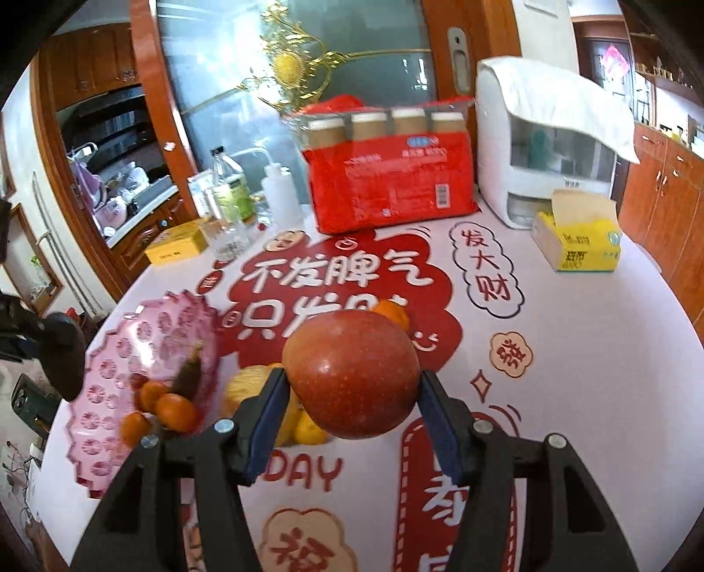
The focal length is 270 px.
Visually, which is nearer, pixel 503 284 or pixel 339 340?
pixel 339 340

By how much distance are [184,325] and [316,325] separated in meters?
0.270

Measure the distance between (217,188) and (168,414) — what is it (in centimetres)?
47.7

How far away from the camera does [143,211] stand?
111.8 centimetres

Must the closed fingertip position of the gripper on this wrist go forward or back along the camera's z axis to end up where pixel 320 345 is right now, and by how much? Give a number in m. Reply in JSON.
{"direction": "back", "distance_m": 0.026}

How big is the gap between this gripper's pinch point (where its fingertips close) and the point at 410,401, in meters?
0.032

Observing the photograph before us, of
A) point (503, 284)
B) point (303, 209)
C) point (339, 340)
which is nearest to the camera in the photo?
point (339, 340)

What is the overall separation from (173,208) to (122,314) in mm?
1304

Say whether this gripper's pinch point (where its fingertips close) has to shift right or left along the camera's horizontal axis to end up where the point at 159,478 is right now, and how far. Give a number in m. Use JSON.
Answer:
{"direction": "left", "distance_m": 0.057}

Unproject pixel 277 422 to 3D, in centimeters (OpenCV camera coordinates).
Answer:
(-3.0, 4.7, 9.6)

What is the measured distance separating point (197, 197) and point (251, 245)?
0.263 metres

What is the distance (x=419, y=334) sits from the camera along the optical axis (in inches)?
11.07

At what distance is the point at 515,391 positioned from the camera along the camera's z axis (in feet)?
0.691

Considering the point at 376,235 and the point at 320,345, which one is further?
the point at 376,235

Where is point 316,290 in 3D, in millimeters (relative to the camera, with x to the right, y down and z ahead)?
(-49, -17, 362)

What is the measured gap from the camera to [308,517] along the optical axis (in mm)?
163

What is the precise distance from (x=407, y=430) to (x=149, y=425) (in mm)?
267

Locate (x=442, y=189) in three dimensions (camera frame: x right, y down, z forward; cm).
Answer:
(14.9, -19.0, 40.4)

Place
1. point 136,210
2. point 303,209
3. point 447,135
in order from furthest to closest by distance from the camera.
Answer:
1. point 136,210
2. point 303,209
3. point 447,135

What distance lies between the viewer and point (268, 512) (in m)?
0.168

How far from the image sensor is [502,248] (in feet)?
1.193

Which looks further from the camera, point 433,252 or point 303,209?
point 303,209

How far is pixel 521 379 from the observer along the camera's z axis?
0.218 m

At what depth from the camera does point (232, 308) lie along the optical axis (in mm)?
364

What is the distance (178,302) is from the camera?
29.3 centimetres

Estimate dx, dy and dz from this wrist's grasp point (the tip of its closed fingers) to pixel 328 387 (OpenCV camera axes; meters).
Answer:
(-0.011, -0.004, -0.031)

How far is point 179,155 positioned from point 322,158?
1.513 feet
